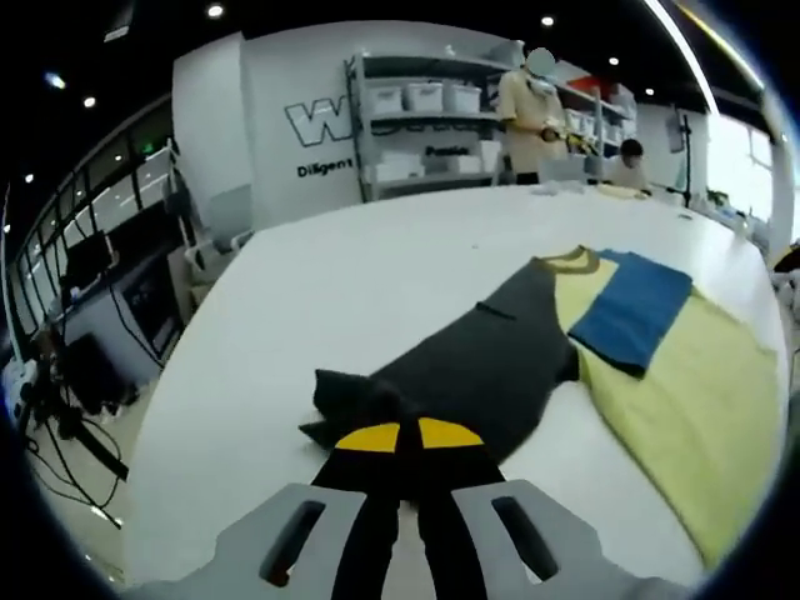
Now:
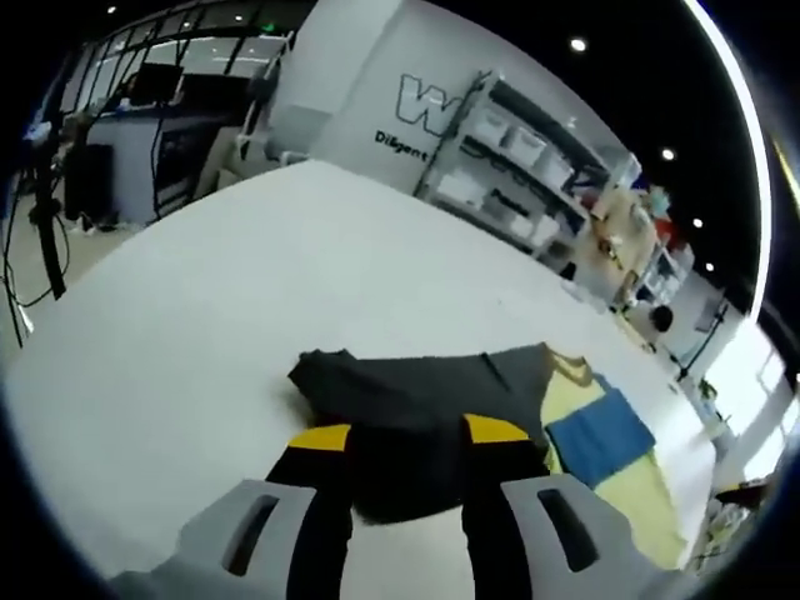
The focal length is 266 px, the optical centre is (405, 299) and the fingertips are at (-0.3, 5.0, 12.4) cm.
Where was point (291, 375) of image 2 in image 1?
[303, 428]
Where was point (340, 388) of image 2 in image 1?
[358, 408]
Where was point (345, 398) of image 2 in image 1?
[363, 414]
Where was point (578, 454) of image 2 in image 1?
[616, 338]
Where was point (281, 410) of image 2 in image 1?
[314, 453]
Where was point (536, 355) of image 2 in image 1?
[530, 272]
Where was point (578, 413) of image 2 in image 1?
[598, 299]
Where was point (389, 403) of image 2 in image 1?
[399, 398]
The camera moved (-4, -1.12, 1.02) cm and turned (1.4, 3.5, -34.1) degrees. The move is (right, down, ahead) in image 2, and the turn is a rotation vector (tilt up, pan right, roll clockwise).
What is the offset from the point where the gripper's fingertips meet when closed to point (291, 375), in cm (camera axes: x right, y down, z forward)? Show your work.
In image 1: (303, 428)
Lens distortion: too large to triangulate
Estimated depth: about 13.9 cm
Right of the camera: about -6.6 cm
Down from the camera: about 4.4 cm
Offset = (right, down, depth) - fingertips = (-6.6, 4.4, 13.9) - (-0.3, 5.0, 12.4) = (-6.3, -0.6, 1.5) cm
Is that point where the fingertips would close? no
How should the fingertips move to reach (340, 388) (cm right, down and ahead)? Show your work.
In image 1: (358, 408)
Lens distortion: too large to triangulate
Estimated depth: about 14.6 cm
Right of the camera: about -3.8 cm
Down from the camera: about 5.2 cm
Offset = (right, down, depth) - fingertips = (-3.8, 5.2, 14.6) - (-0.3, 5.0, 12.4) = (-3.5, 0.2, 2.2) cm
Is that point where the fingertips would close? no
